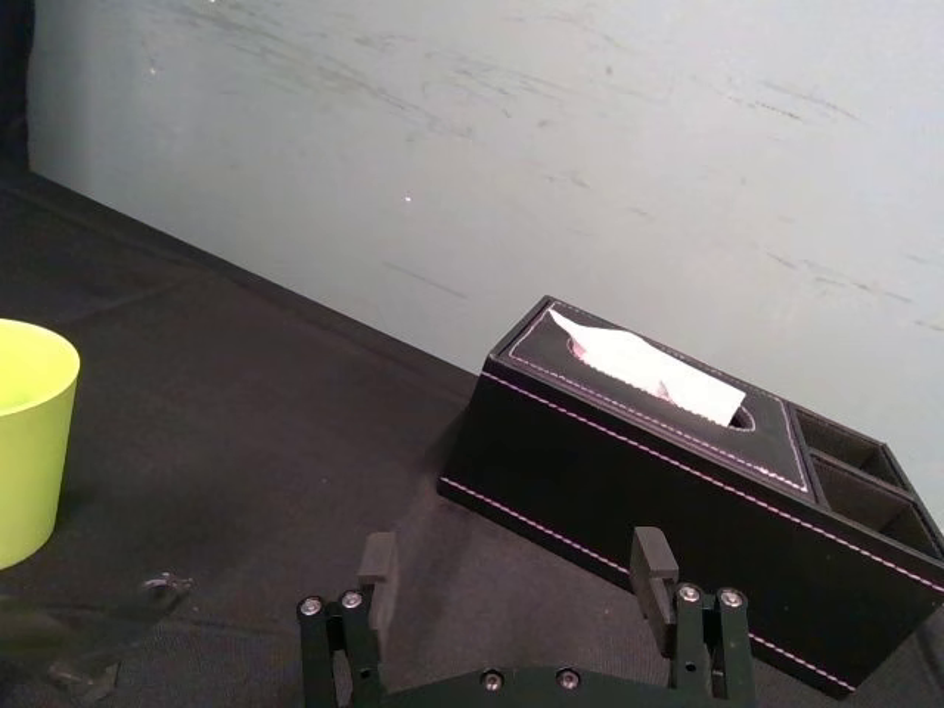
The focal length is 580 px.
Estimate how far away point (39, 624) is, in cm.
21.0
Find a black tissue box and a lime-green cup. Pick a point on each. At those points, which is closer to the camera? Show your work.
Black tissue box: at (782, 505), depth ≈ 27.0 cm
Lime-green cup: at (37, 360), depth ≈ 22.6 cm
Comparison: 22.6 < 27.0
Closer: lime-green cup
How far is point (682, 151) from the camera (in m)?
0.595
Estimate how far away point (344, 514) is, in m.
0.304
